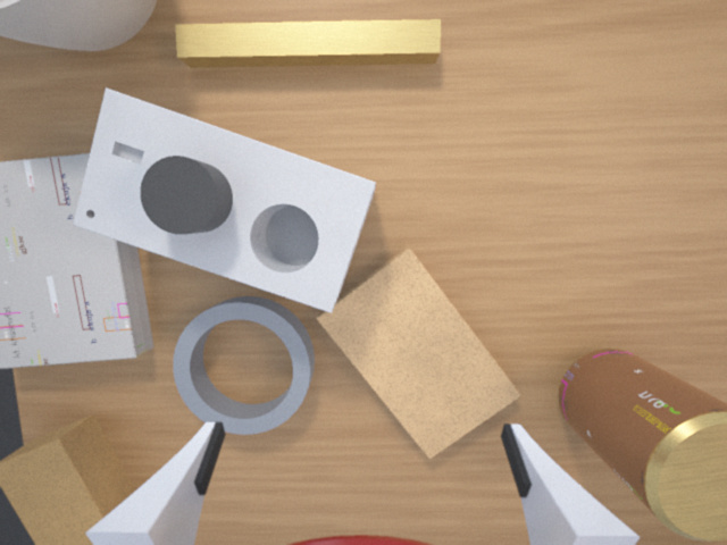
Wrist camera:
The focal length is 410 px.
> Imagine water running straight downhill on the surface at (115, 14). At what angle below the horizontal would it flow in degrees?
78
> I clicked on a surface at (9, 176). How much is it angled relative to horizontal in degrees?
0
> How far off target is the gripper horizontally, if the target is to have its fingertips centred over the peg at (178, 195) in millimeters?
125
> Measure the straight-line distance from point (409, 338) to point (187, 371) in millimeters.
164
